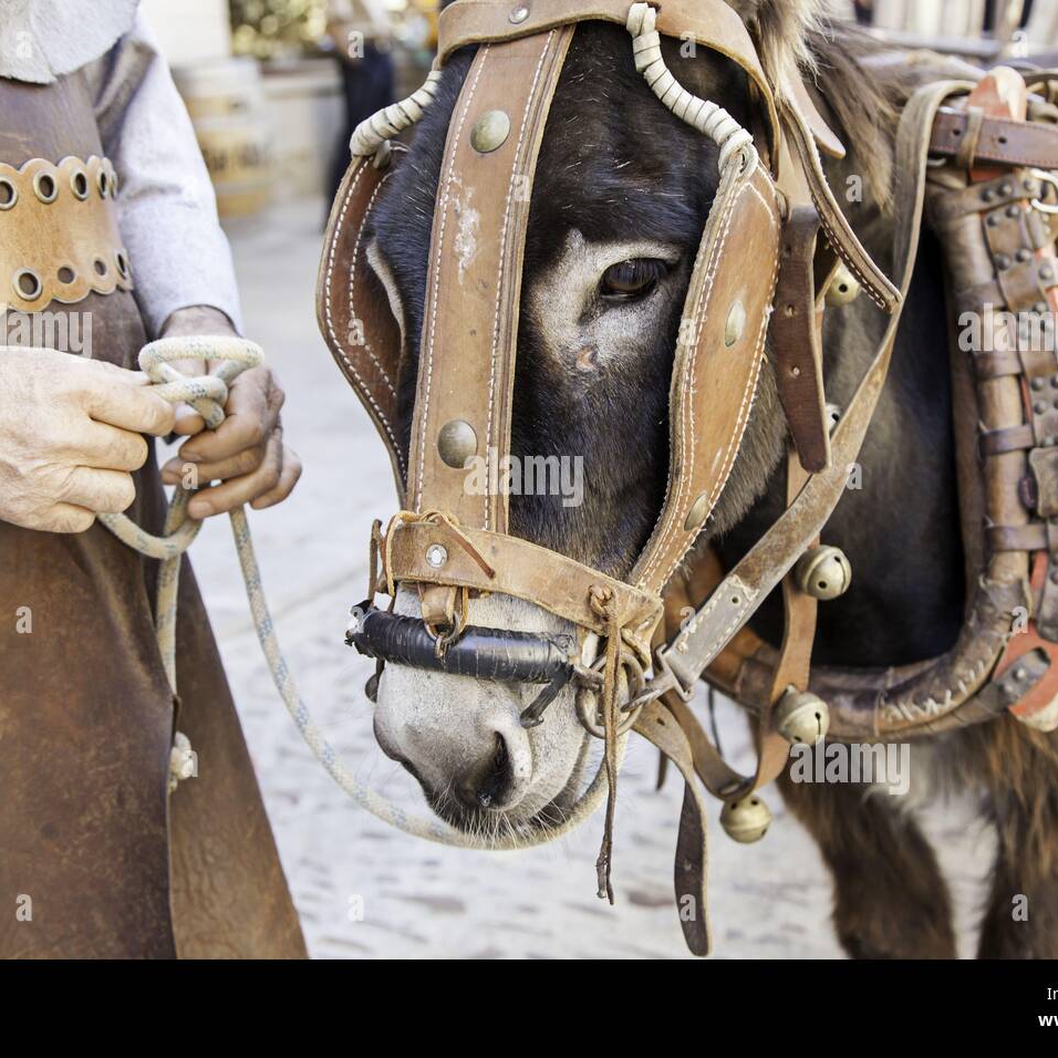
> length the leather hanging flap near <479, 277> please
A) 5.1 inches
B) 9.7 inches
B) 9.7 inches
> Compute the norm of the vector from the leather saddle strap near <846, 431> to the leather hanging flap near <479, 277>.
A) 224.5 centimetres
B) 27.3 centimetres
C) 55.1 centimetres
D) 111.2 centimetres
B) 27.3 centimetres
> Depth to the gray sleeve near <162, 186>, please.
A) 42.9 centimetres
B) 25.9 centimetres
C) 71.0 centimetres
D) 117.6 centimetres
D) 117.6 centimetres
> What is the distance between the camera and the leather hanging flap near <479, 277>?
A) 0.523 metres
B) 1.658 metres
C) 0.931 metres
C) 0.931 metres
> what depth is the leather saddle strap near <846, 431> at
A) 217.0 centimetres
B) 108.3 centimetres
B) 108.3 centimetres
